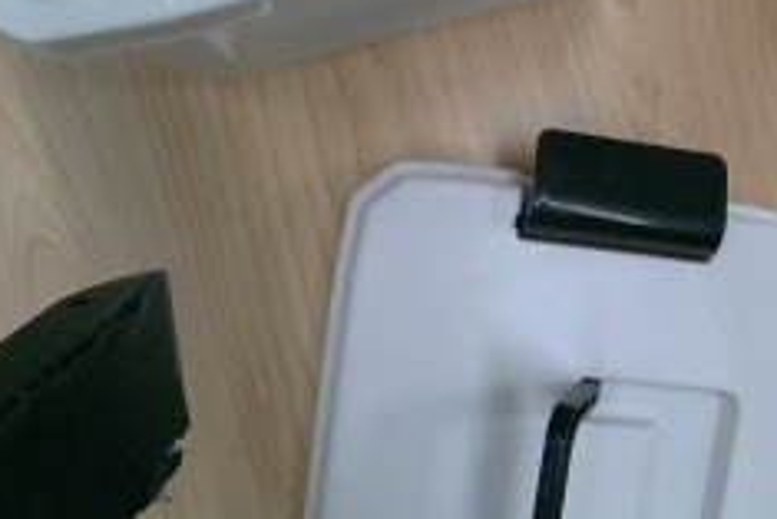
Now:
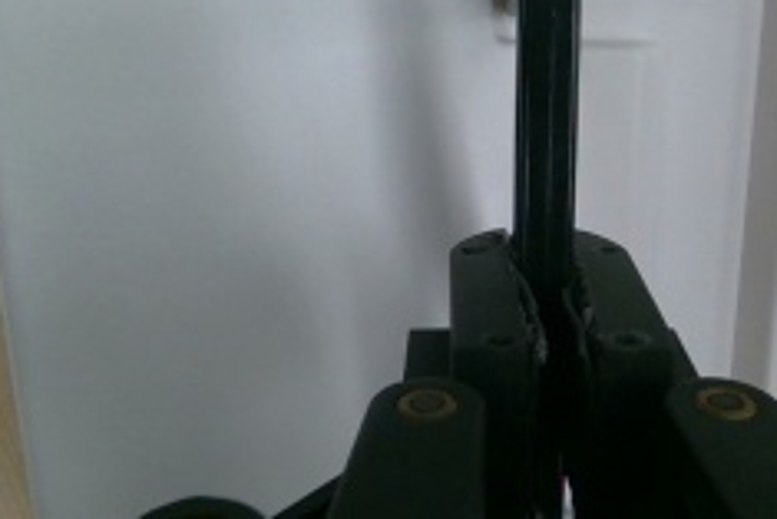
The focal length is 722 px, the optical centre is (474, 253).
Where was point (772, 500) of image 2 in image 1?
on the gripper
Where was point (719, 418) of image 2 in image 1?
on the gripper
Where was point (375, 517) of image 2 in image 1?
on the gripper
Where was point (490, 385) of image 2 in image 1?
on the gripper
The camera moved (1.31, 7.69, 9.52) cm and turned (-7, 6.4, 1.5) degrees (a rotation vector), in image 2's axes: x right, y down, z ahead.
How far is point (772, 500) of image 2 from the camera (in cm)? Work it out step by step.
Same point in image 1: it moves with the camera, so can't triangulate
Depth ≈ 5.9 cm
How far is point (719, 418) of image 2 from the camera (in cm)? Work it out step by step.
Same point in image 1: it moves with the camera, so can't triangulate
Depth ≈ 7.1 cm
